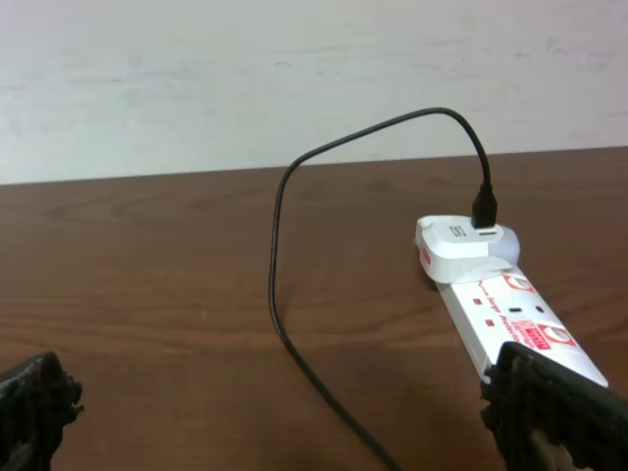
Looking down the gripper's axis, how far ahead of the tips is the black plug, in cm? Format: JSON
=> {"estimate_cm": 23.4}
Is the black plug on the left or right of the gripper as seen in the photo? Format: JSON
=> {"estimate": "right"}
